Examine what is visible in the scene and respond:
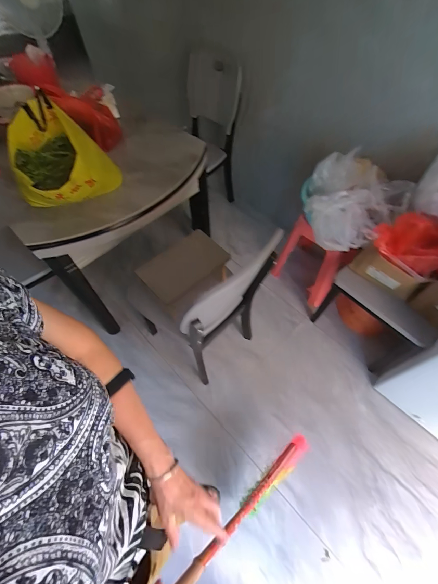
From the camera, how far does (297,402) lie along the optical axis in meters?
1.299

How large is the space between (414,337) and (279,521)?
35.98 inches

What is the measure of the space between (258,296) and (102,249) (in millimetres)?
900

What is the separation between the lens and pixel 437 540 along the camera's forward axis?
1054 mm

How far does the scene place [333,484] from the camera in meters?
1.144

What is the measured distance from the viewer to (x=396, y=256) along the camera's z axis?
0.940 meters

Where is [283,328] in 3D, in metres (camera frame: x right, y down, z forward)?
(0.369, 0.209, 1.540)

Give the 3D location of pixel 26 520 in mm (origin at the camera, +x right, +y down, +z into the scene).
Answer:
(-137, 162, 192)

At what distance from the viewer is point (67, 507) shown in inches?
8.52

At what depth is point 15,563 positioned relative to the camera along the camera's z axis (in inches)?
6.99

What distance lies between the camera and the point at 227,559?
103.5cm

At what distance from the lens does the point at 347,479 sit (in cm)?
115.0

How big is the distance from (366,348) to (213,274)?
101.5 cm

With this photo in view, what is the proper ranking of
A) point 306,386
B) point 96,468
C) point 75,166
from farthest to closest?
point 306,386 > point 75,166 > point 96,468

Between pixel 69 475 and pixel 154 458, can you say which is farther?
pixel 154 458

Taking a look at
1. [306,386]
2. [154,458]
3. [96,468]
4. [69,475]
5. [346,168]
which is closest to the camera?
[69,475]

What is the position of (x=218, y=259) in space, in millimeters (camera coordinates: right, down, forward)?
(-3, -126, 1048)

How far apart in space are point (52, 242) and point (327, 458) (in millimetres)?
1404

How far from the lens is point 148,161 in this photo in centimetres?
120.1

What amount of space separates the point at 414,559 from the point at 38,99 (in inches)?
82.74

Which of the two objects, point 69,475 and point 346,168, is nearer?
point 69,475

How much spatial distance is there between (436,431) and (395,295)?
633mm

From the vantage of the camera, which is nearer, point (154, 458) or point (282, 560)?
point (154, 458)
